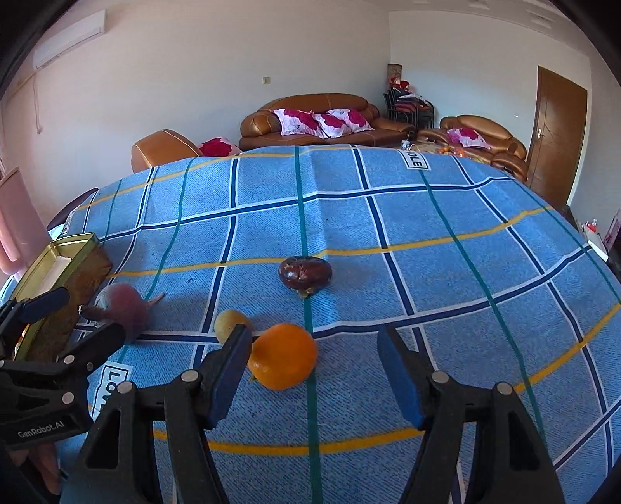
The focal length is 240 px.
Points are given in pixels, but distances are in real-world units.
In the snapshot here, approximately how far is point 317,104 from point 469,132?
6.356 ft

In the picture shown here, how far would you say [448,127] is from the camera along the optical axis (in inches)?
99.23

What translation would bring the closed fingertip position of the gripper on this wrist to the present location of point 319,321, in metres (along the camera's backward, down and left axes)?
(-0.035, 0.002, -0.003)

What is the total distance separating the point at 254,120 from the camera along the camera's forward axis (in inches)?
79.25

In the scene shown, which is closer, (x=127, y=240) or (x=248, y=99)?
(x=127, y=240)

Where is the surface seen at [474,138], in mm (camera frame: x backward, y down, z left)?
(-2093, -1558, -1956)

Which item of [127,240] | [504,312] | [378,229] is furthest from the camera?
[127,240]

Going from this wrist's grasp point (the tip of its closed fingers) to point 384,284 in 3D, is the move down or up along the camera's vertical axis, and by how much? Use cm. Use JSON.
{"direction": "up", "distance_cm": 2.2}

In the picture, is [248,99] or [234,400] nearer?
[234,400]

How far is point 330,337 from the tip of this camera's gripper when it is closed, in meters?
0.028

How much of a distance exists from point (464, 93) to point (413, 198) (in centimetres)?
383.7

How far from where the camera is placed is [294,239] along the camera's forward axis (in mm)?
232

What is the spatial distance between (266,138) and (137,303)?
85.74 inches

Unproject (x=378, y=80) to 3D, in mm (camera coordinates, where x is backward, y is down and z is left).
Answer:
(-2866, -3014, -1049)

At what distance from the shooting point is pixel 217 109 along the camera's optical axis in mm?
1902

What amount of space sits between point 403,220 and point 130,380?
0.282 m

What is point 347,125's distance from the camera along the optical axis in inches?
88.52

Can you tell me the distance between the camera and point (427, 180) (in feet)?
0.827

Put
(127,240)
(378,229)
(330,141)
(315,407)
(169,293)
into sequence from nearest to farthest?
1. (315,407)
2. (169,293)
3. (378,229)
4. (127,240)
5. (330,141)

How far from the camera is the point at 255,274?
0.654 ft

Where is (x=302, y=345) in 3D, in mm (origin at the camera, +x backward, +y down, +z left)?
(-120, 41, 6)

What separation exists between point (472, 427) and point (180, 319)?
22.1 centimetres

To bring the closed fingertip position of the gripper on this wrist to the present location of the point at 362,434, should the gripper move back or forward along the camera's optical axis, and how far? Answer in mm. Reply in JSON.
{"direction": "back", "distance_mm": 27}

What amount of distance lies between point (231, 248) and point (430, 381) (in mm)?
207

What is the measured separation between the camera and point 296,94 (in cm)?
231.7

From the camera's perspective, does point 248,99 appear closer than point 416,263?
No

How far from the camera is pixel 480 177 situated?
249 mm
